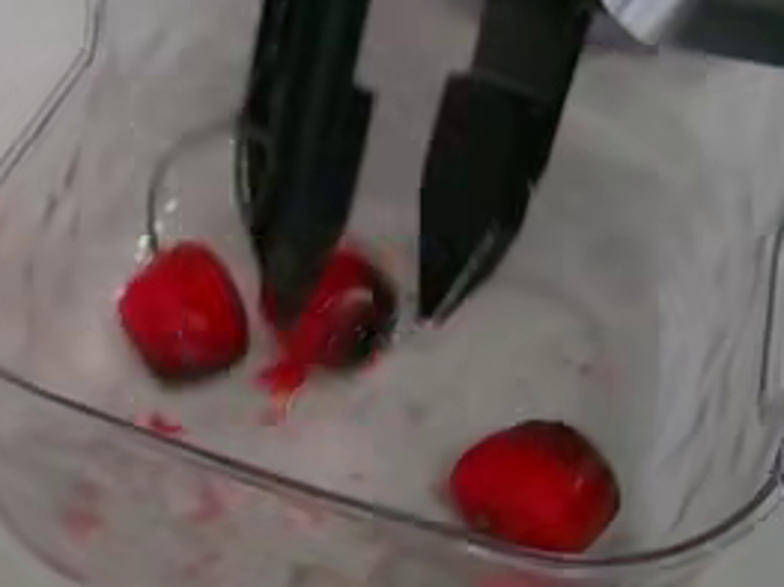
### Report the depth value at the red cherry at (x=180, y=311). Give it in centimetres. Reply in plain English.
Roughly 26.6 centimetres from the viewpoint.

### How wide does the red cherry at (x=180, y=311) measure? Give it in centimetres. Reply in plain English.
2.7 centimetres or so.

